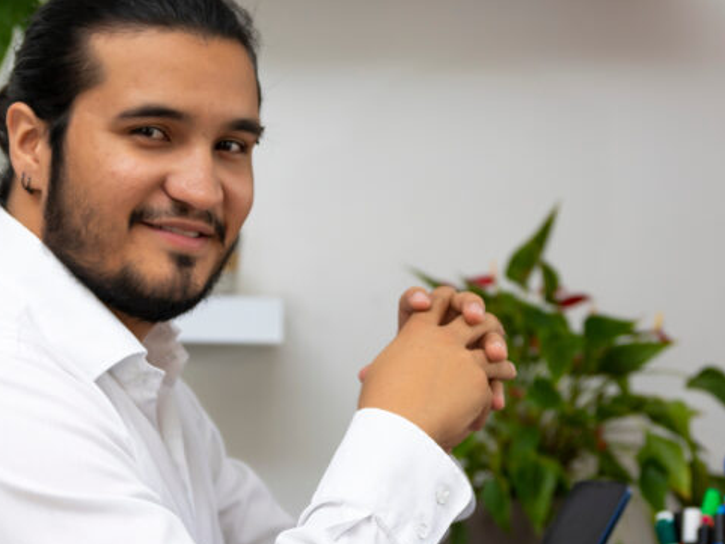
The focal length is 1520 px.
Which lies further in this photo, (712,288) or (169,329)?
(712,288)

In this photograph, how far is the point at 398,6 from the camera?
8.25 ft

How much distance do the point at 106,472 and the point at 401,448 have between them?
234 mm

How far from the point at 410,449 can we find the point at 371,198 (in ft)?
4.47

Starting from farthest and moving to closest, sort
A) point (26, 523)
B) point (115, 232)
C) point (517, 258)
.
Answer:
point (517, 258), point (115, 232), point (26, 523)

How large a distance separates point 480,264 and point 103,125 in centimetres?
132

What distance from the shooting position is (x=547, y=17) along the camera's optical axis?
252cm

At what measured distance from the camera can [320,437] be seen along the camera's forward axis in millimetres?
2497

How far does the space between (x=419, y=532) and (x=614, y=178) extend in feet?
4.78

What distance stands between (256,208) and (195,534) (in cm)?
116

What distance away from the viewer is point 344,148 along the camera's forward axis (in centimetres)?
251

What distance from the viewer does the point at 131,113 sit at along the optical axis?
127 centimetres

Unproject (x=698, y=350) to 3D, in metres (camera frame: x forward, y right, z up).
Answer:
(2.52, 0.55, -0.13)

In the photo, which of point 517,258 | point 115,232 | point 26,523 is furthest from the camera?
point 517,258

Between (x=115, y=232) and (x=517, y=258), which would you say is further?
(x=517, y=258)

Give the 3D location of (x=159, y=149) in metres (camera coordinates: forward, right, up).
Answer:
(1.28, -0.17, 0.10)

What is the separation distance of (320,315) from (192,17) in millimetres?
1250

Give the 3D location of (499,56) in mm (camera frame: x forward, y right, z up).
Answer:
(2524, 224, 354)

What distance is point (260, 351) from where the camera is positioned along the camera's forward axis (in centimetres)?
250

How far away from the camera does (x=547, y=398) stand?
214cm

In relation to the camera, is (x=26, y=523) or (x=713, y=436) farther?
(x=713, y=436)

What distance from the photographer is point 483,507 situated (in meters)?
2.23

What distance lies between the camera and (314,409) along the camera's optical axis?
98.6 inches
